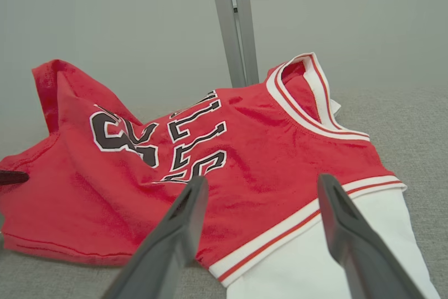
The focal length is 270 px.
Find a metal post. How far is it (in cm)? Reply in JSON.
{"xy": [232, 19], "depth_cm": 62.7}
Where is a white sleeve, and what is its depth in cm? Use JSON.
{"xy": [318, 296], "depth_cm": 17.1}
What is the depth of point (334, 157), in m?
0.248
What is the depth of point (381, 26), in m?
0.593
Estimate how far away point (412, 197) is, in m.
0.222
